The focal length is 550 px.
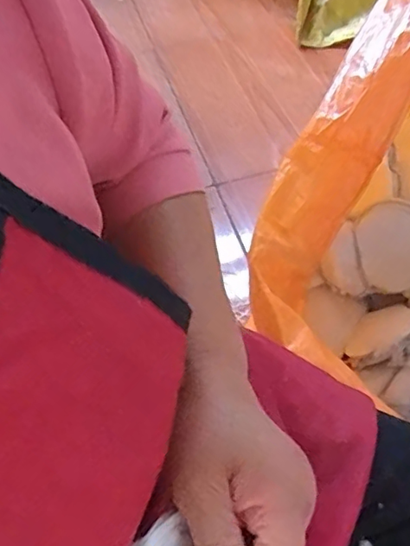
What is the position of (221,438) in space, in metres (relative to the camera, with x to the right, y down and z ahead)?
(0.009, 0.083, 0.276)

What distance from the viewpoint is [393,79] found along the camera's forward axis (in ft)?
2.279

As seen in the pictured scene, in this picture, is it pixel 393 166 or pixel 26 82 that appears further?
pixel 393 166

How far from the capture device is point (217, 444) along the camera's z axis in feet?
0.899

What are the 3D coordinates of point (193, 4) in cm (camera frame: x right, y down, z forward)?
(-2.9, -78.9, 164.7)

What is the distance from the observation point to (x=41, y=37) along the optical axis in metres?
0.251

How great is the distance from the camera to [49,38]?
10.01 inches

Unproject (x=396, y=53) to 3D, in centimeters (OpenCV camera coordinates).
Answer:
(23.4, -26.9, 65.4)

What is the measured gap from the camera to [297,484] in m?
0.270

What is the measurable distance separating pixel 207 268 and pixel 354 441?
0.211 m

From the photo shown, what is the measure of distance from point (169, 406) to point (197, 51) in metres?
1.468

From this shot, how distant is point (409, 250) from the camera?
0.814m

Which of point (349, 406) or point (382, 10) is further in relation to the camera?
point (382, 10)

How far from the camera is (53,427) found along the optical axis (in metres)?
0.202

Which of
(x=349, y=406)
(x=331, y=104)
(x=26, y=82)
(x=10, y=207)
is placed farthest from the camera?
(x=331, y=104)

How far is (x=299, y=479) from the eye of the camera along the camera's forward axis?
10.73 inches

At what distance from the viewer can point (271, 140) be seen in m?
1.289

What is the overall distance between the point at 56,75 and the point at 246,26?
1467 millimetres

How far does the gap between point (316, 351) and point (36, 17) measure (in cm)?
47.8

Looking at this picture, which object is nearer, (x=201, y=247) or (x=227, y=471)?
(x=227, y=471)

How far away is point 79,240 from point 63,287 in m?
0.022

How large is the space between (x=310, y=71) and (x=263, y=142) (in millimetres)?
282

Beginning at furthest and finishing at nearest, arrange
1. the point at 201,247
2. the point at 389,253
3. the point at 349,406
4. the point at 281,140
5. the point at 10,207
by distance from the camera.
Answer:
the point at 281,140, the point at 389,253, the point at 349,406, the point at 201,247, the point at 10,207
